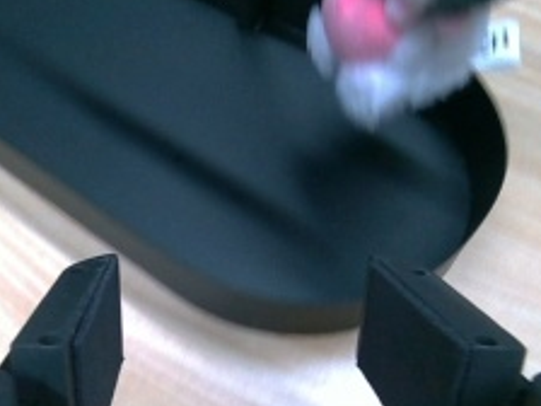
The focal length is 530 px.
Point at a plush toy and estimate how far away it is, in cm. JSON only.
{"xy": [394, 54], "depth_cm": 17.0}
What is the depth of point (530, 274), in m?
0.201
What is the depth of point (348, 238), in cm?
21.0
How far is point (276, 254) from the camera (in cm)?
20.8
